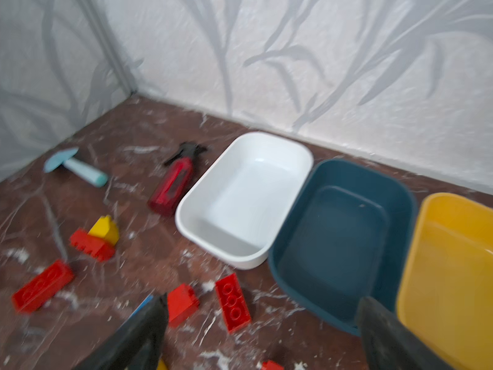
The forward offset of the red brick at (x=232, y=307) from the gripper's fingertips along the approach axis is 12.4 centimeters.
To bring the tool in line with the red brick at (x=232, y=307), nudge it left.
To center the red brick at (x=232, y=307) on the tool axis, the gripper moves 3.5 centimeters to the left and 18.1 centimeters down.
